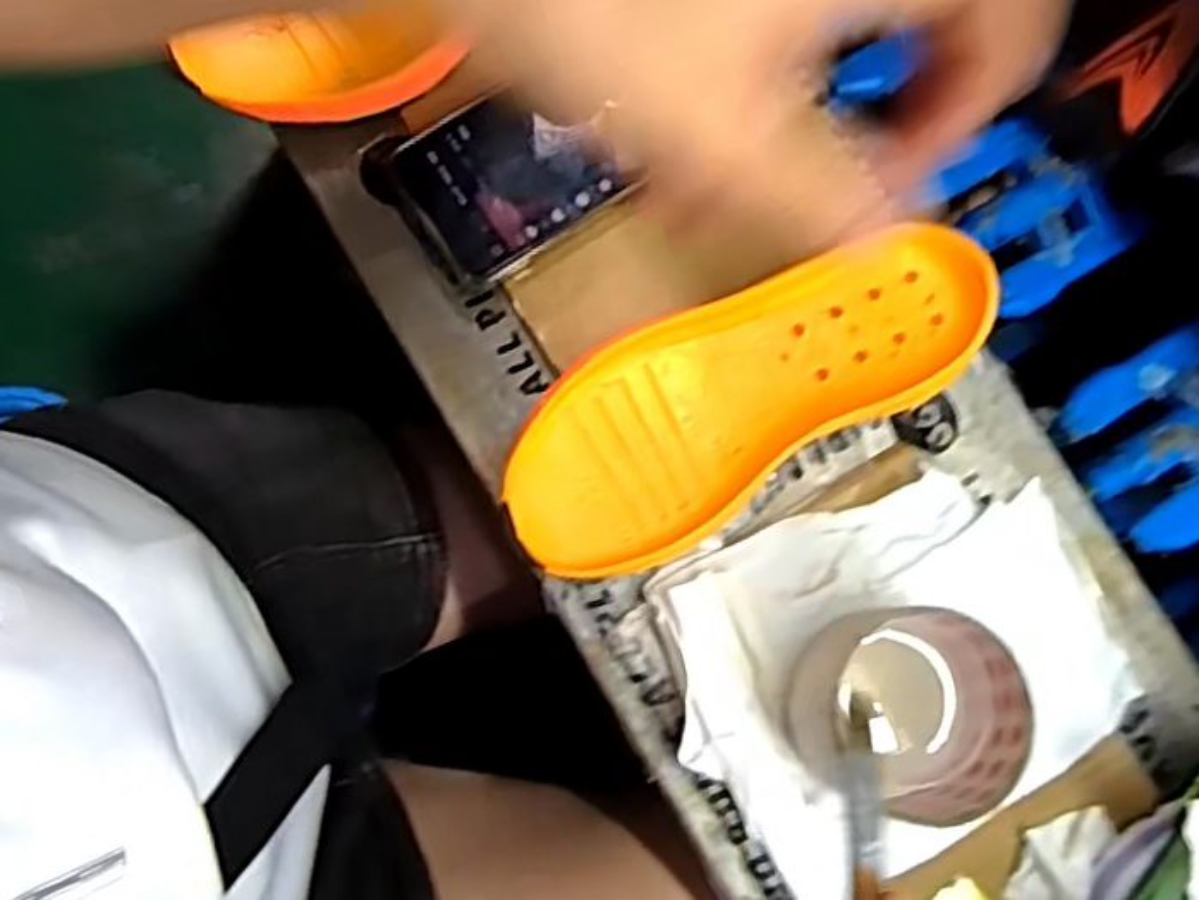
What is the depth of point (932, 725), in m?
0.39
